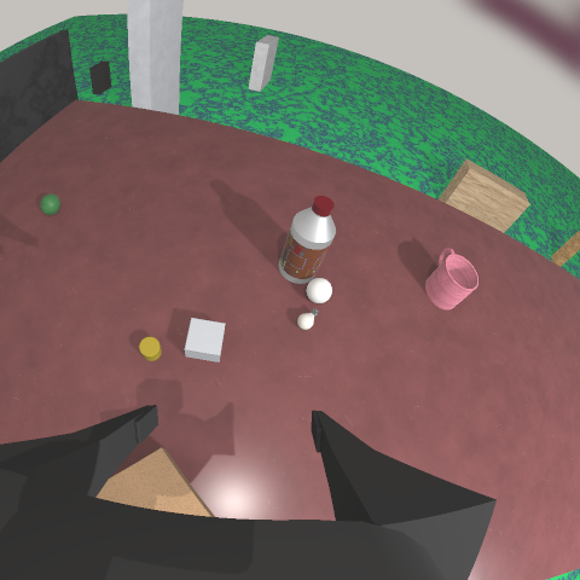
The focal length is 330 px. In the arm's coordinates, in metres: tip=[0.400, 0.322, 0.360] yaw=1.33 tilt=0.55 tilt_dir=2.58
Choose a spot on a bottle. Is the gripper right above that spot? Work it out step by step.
Bottle: pixel (307, 241)
Spot straight below the gripper: (218, 452)
Error right in the image ≈ 0.103 m
Error up in the image ≈ 0.284 m
Image right, in the arm's axes = (cos(yaw), sin(yaw)) = (cos(1.33), sin(1.33)) = (0.238, 0.971)
Image up, in the arm's axes = (-sin(yaw), cos(yaw)) = (-0.971, 0.238)
Move = error right × image right + error up × image up = 0.103 × (0.238, 0.971) + 0.284 × (-0.971, 0.238) = (-0.251, 0.168) m
New position = tip + move = (0.400, 0.322) + (-0.251, 0.168) = (0.149, 0.490) m
Length of the move = √((-0.251)² + 0.168²) = 0.302 m
Lined up (within 0.02 m)? 0.302 ≥ 0.02, so no
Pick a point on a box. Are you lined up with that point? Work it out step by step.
Box: pixel (155, 487)
Spot straight below the gripper: (218, 452)
Error right in the image ≈ -0.074 m
Error up in the image ≈ -0.054 m
Image right, in the arm's axes = (cos(yaw), sin(yaw)) = (cos(1.33), sin(1.33)) = (0.238, 0.971)
Image up, in the arm's axes = (-sin(yaw), cos(yaw)) = (-0.971, 0.238)
Move = error right × image right + error up × image up = -0.074 × (0.238, 0.971) + (-0.054) × (-0.971, 0.238) = (0.035, -0.085) m
New position = tip + move = (0.400, 0.322) + (0.035, -0.085) = (0.435, 0.237) m
Length of the move = √(0.035² + (-0.085)²) = 0.092 m
Lined up (within 0.02 m)? 0.092 ≥ 0.02, so no
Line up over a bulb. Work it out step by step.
Bulb: pixel (307, 319)
Spot straight below the gripper: (218, 452)
Error right in the image ≈ 0.122 m
Error up in the image ≈ 0.200 m
Image right, in the arm's axes = (cos(yaw), sin(yaw)) = (cos(1.33), sin(1.33)) = (0.238, 0.971)
Image up, in the arm's axes = (-sin(yaw), cos(yaw)) = (-0.971, 0.238)
Move = error right × image right + error up × image up = 0.122 × (0.238, 0.971) + 0.200 × (-0.971, 0.238) = (-0.165, 0.166) m
New position = tip + move = (0.400, 0.322) + (-0.165, 0.166) = (0.235, 0.488) m
Length of the move = √((-0.165)² + 0.166²) = 0.234 m
Lined up already (within 0.02 m)? 0.234 ≥ 0.02, so no
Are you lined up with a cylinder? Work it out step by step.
Cylinder: pixel (150, 348)
Spot straight below the gripper: (218, 452)
Error right in the image ≈ -0.106 m
Error up in the image ≈ 0.133 m
Image right, in the arm's axes = (cos(yaw), sin(yaw)) = (cos(1.33), sin(1.33)) = (0.238, 0.971)
Image up, in the arm's axes = (-sin(yaw), cos(yaw)) = (-0.971, 0.238)
Move = error right × image right + error up × image up = -0.106 × (0.238, 0.971) + 0.133 × (-0.971, 0.238) = (-0.154, -0.071) m
New position = tip + move = (0.400, 0.322) + (-0.154, -0.071) = (0.246, 0.251) m
Length of the move = √((-0.154)² + (-0.071)²) = 0.170 m
Lined up (within 0.02 m)? 0.170 ≥ 0.02, so no
